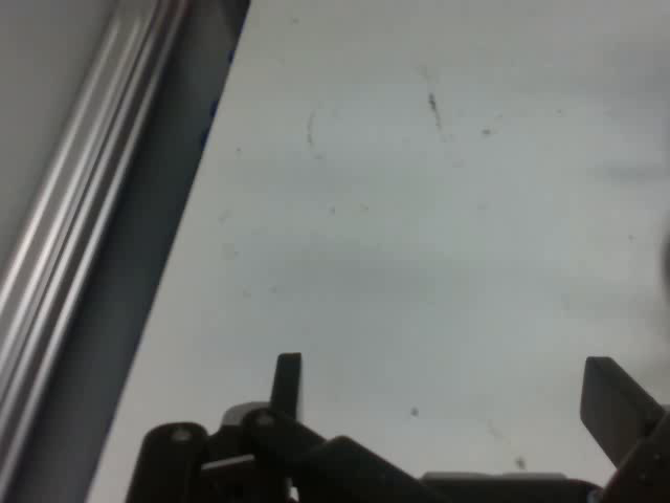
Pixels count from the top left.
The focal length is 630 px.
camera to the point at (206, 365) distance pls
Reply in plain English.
It's roughly 520 millimeters from the lens.
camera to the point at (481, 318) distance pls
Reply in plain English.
It's roughly 486 millimeters from the lens.
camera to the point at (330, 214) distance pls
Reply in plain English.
It's roughly 551 millimeters from the lens.
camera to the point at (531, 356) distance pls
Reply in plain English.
It's roughly 466 millimeters from the lens.
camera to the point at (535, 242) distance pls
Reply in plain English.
It's roughly 500 millimeters from the lens.
